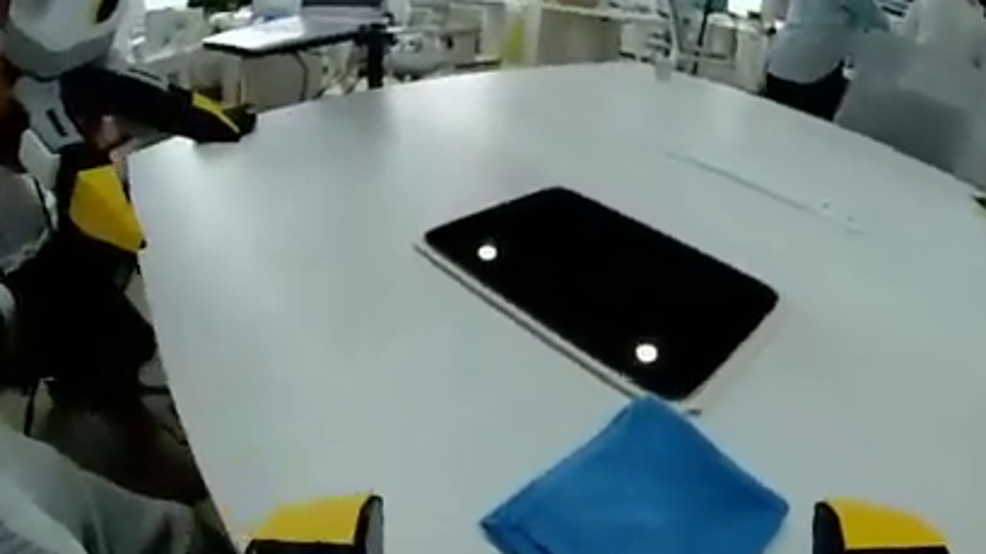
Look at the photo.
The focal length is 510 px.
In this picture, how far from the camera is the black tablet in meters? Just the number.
0.329

